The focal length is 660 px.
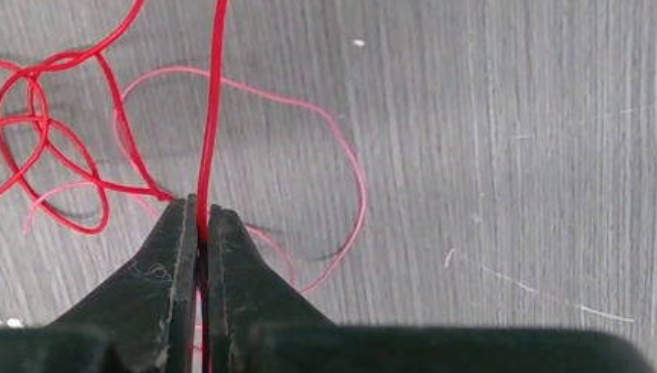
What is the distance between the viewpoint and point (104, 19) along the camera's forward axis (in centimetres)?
20.3

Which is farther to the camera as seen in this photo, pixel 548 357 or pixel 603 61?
pixel 603 61

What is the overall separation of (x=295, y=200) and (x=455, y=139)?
64 millimetres

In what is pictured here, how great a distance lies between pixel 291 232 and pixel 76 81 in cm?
9.7

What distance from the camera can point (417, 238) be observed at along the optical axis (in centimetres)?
26.7

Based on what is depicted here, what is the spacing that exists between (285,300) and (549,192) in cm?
20.5

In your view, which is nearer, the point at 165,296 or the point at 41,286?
the point at 165,296

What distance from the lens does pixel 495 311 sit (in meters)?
0.291

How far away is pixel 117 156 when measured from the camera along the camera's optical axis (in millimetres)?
221

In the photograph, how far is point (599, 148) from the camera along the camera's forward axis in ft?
0.901

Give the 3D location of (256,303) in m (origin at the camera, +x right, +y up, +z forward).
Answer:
(-0.010, -0.016, 0.090)

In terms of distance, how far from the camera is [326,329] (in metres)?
0.036

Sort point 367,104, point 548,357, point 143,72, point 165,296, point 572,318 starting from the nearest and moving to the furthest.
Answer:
point 548,357 < point 165,296 < point 143,72 < point 367,104 < point 572,318

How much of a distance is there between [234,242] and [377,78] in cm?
13.5

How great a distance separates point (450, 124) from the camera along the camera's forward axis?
9.95 inches

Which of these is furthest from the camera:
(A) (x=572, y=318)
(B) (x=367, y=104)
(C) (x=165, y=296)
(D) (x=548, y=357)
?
(A) (x=572, y=318)

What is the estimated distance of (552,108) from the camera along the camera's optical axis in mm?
262

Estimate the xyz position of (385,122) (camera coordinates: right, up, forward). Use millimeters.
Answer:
(20, 23, 245)

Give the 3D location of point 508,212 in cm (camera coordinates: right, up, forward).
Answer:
(6.9, -1.0, 27.4)

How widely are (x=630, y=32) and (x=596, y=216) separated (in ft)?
0.242

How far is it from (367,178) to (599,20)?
10.1cm

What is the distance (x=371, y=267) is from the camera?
0.875 ft
